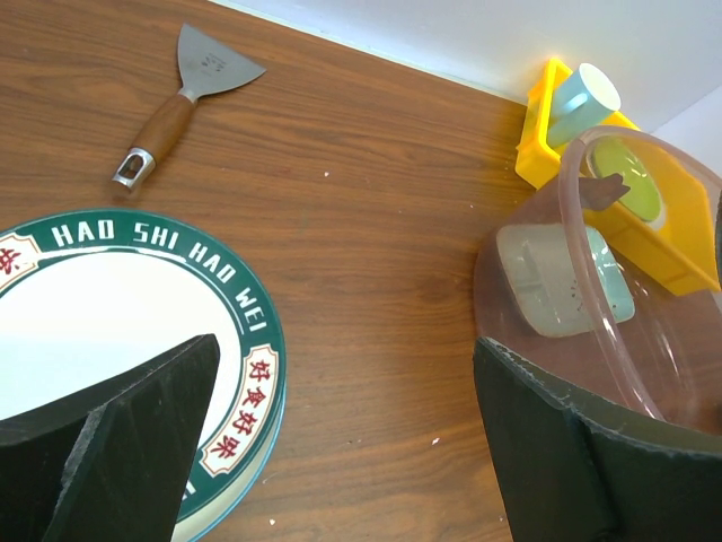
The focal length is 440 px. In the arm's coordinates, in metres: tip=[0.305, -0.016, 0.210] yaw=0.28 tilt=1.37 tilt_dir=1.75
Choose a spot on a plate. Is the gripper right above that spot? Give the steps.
Plate: pixel (114, 287)
Where the gripper would land: (241, 425)
Gap right in the picture ≈ -0.092 m
Gap up in the picture ≈ 0.081 m
Picture right, in the arm's axes = (cos(yaw), sin(yaw)) = (cos(0.28), sin(0.28)) = (0.961, 0.276)
Picture up, in the arm's axes = (-sin(yaw), cos(yaw)) = (-0.276, 0.961)
Move = gap right × picture right + gap up × picture up = -0.092 × (0.961, 0.276) + 0.081 × (-0.276, 0.961) = (-0.111, 0.052) m
New position = tip + move = (0.305, -0.016) + (-0.111, 0.052) = (0.194, 0.036) m
Length of the move = √((-0.111)² + 0.052²) = 0.123 m
Lined up (within 0.02 m)? 0.123 ≥ 0.02, so no
